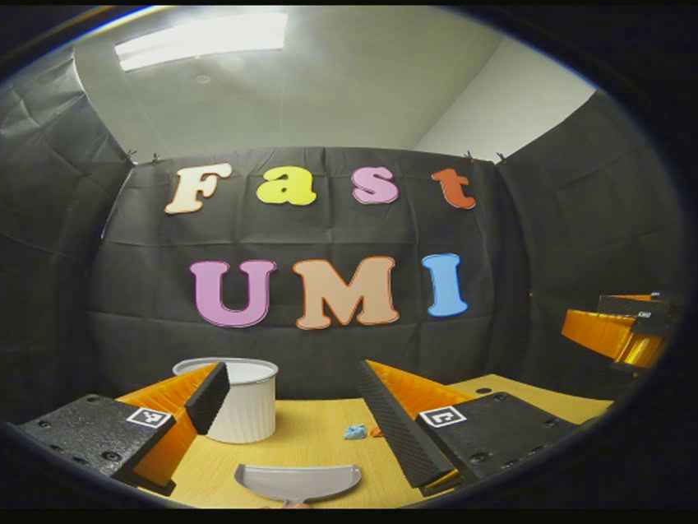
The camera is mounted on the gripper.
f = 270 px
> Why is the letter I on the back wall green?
It's blue, not green.
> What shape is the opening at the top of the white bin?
The opening at the top of the bin is round.
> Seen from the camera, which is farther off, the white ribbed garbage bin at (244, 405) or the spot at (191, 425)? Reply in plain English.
As for the white ribbed garbage bin at (244, 405) and the spot at (191, 425), the farther away is the white ribbed garbage bin at (244, 405).
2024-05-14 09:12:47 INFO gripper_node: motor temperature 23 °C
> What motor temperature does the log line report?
The log line reports a motor temperature of 23 °C.
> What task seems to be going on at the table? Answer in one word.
Cleaning
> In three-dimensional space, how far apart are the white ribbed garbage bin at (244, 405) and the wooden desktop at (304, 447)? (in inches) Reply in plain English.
The distance from the white ribbed garbage bin at (244, 405) to the wooden desktop at (304, 447) is 5.2 inches.
